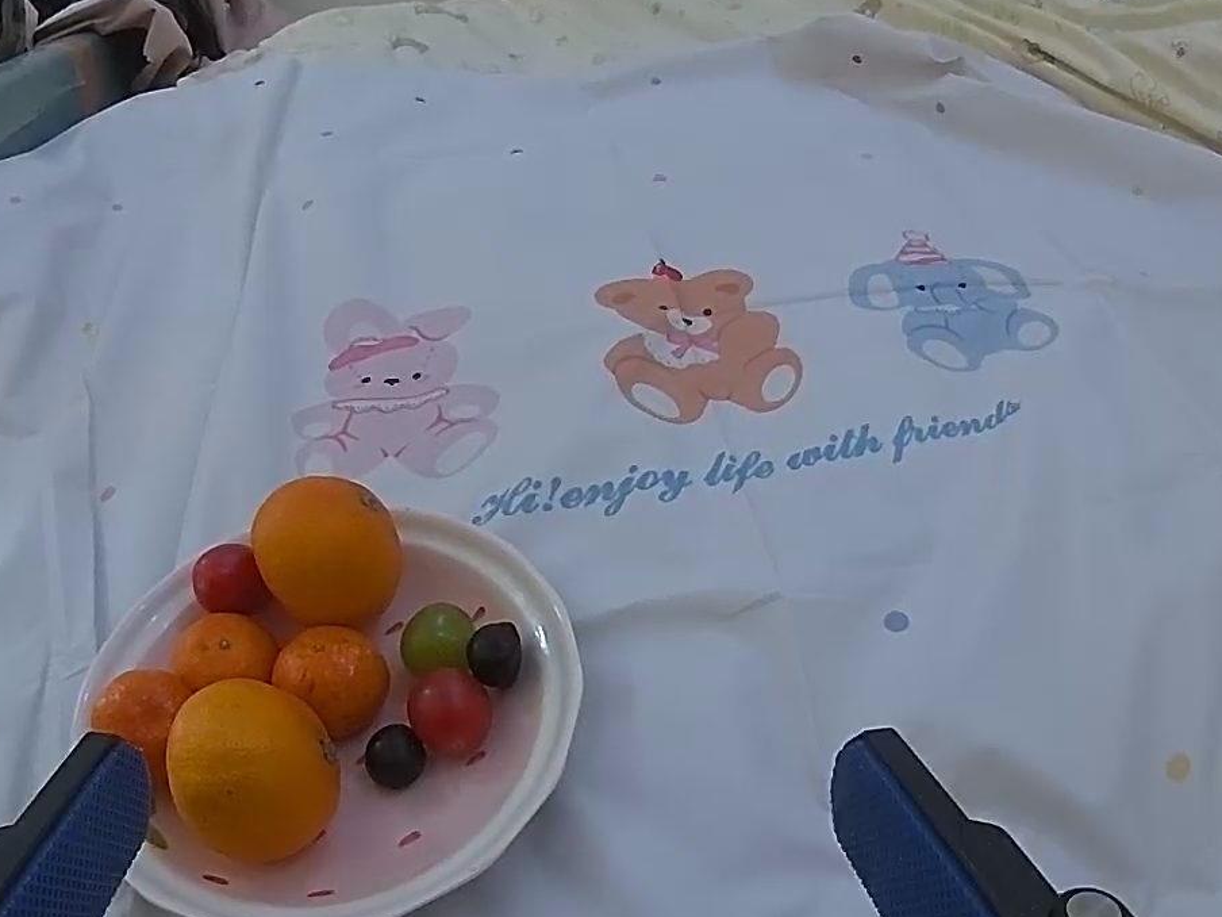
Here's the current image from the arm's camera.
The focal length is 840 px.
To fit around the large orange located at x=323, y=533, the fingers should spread 5 cm.
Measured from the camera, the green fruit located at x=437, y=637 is 31 cm away.
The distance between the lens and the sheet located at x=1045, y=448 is 33 cm.
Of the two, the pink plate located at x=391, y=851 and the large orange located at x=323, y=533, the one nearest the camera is the pink plate.
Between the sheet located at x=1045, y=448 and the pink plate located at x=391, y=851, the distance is 34 cm.
